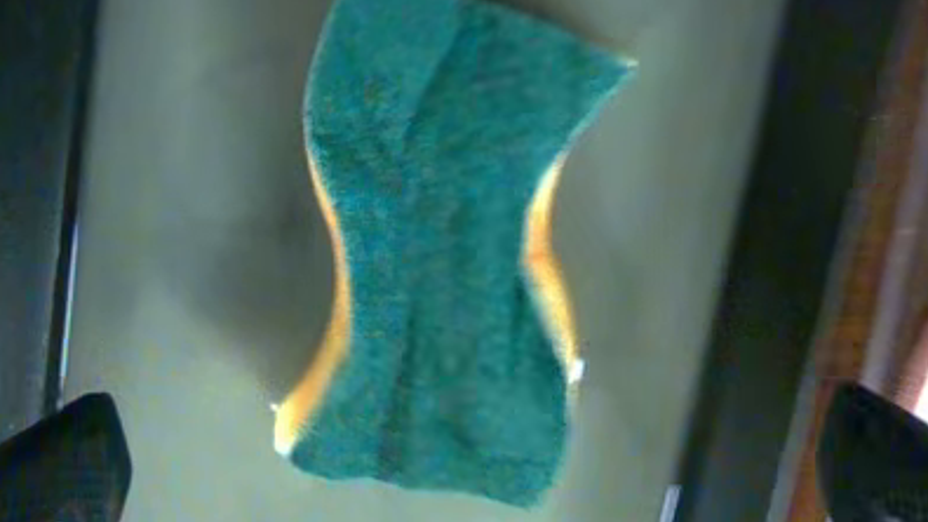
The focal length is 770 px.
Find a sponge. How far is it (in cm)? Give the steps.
Position in the image: (459, 90)
Opposite edges: (401, 485), (482, 0)
Size in the image = √((482 − 401)² + (485 − 0)²) = 492 px
Real size ≈ 11.2 cm
Depth = focal length × real size ÷ size in the image = 770 × 11.2 ÷ 492 = 17.5 cm
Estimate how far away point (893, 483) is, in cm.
7.9
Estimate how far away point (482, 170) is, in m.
0.171
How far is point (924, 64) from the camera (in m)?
0.208
